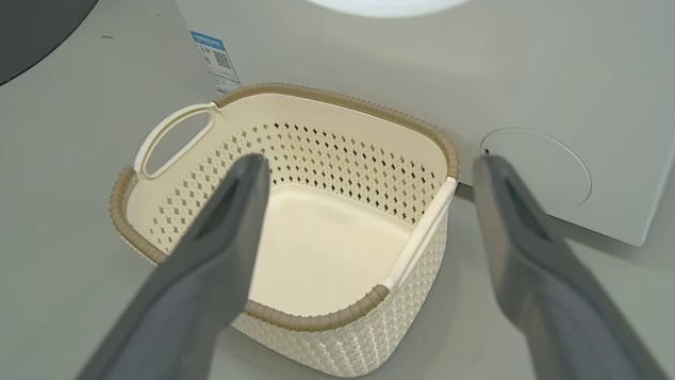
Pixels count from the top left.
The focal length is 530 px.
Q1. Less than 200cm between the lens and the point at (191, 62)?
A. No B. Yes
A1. B.

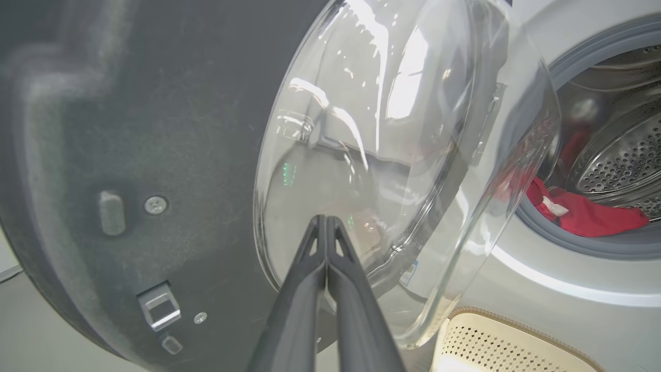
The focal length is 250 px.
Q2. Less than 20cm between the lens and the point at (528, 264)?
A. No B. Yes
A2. A.

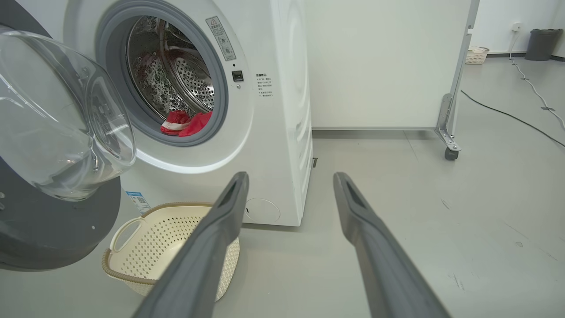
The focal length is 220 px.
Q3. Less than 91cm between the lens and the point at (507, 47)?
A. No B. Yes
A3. A.

